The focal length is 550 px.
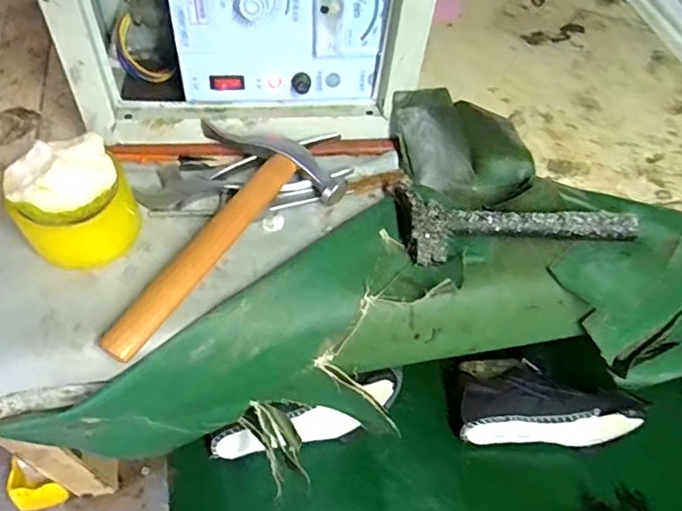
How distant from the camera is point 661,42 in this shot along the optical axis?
2.247 feet

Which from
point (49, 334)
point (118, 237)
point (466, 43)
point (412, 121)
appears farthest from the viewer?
point (466, 43)

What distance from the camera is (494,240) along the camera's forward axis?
0.481m

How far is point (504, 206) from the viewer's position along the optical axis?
1.578 ft

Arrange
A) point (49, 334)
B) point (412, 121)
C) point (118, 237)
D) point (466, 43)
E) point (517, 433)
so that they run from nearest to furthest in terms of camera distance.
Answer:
1. point (49, 334)
2. point (118, 237)
3. point (412, 121)
4. point (466, 43)
5. point (517, 433)

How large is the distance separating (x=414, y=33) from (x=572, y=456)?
61.5cm

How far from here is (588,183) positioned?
1.773 ft

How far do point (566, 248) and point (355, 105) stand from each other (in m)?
0.233

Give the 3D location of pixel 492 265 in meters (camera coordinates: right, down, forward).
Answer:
(0.128, 0.008, 0.465)

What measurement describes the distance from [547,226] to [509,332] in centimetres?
9.9

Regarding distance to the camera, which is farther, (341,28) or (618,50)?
(618,50)

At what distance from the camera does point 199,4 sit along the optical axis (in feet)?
1.495

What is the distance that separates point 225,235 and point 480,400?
0.458 metres

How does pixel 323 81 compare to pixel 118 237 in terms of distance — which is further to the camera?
pixel 323 81

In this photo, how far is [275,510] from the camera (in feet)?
2.314

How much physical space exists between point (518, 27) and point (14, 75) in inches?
23.17

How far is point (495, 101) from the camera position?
60.7 centimetres

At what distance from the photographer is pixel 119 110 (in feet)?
1.623

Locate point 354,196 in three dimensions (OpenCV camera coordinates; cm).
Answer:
(1.3, -5.4, 49.8)

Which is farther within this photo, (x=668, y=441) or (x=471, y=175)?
(x=668, y=441)

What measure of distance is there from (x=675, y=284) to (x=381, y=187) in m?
0.279

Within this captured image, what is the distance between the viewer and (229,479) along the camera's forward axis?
71.3 centimetres

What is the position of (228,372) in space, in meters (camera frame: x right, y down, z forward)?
(-0.090, 0.094, 0.435)
